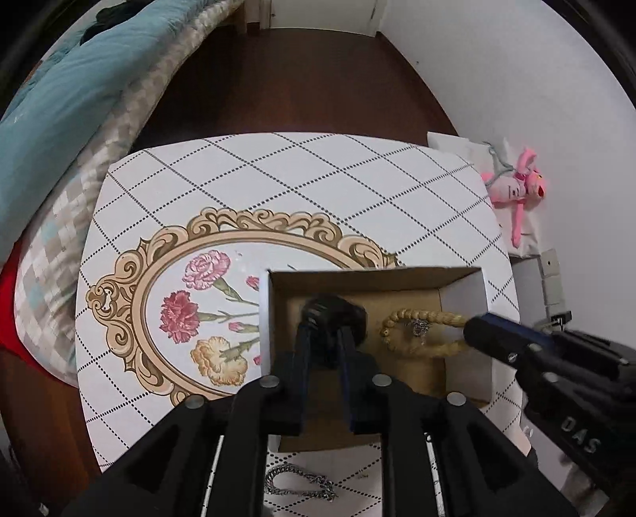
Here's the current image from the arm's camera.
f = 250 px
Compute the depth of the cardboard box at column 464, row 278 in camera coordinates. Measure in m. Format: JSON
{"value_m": 0.193}
